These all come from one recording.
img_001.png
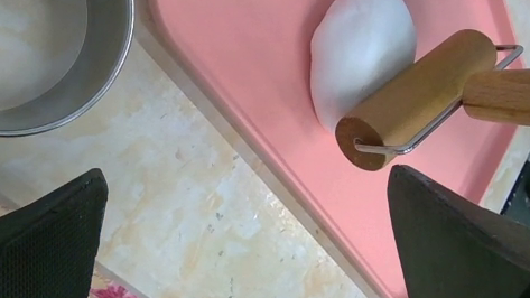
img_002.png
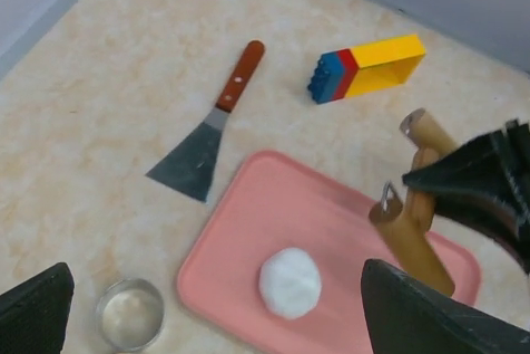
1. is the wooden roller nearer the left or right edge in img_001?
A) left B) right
B)
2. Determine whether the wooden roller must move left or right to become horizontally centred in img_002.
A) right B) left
B)
